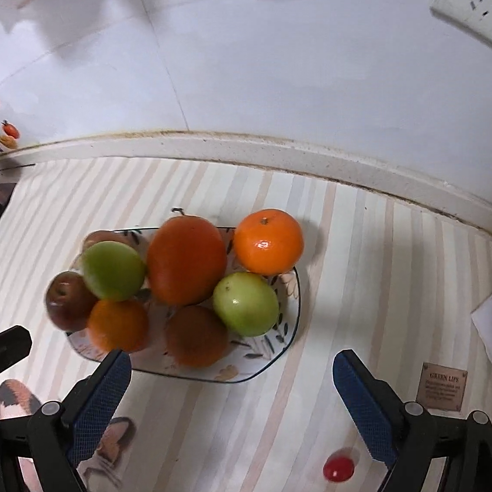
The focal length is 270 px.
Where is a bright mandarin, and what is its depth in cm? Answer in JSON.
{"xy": [269, 240], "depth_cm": 21.8}
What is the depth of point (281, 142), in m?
0.304
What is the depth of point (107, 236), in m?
0.261
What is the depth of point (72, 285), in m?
0.244
